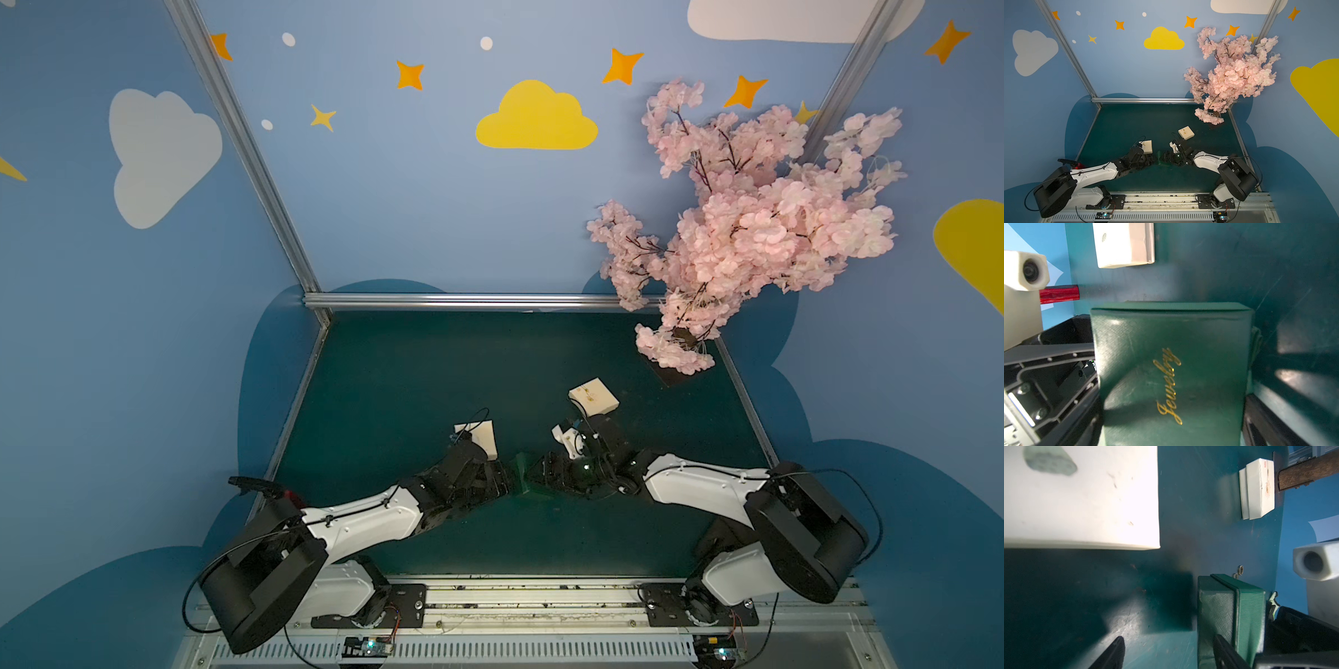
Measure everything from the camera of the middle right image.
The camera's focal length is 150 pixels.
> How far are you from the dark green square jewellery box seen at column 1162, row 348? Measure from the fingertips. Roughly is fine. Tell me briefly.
The gap is 43 millimeters.
